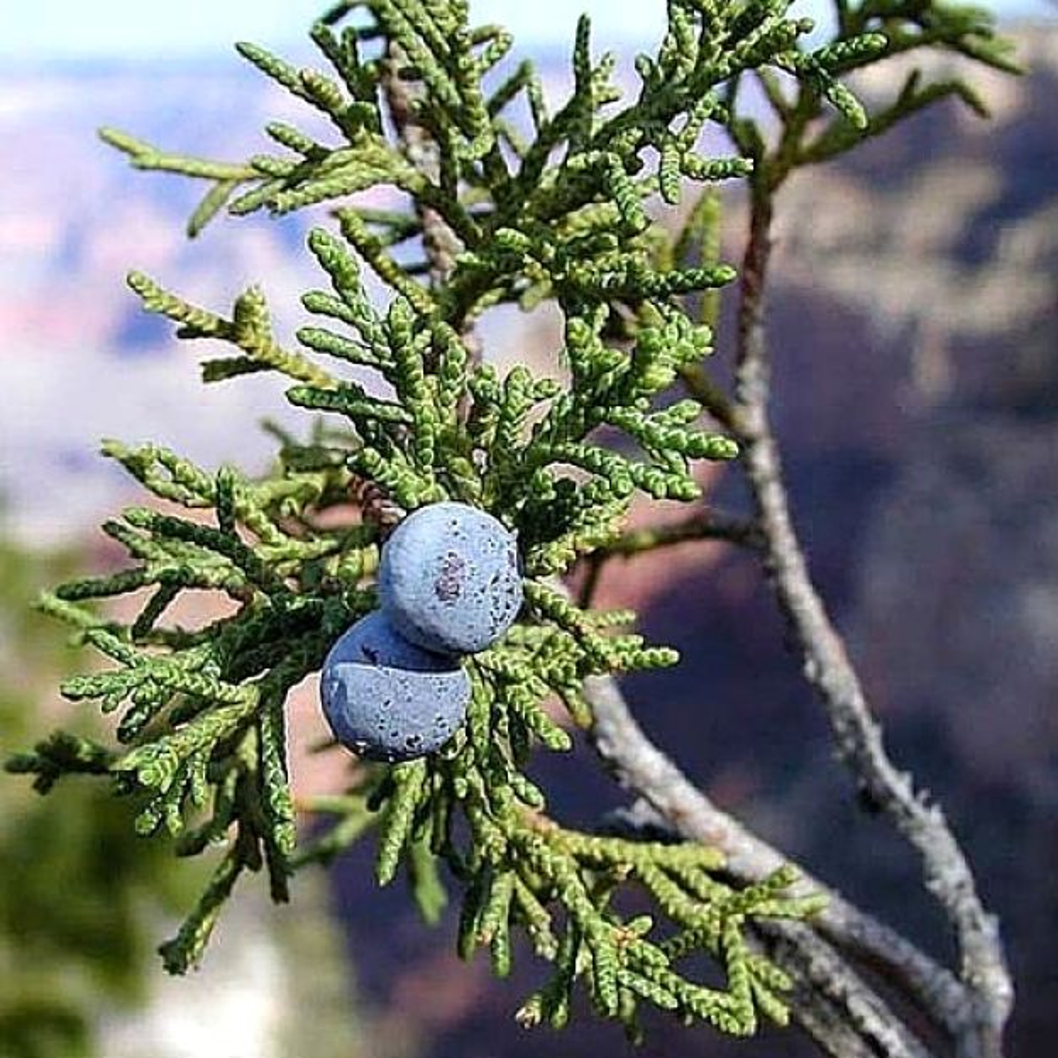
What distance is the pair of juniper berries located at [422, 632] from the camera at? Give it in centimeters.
approximately 12.8 cm
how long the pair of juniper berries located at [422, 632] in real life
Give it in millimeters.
approximately 14 mm
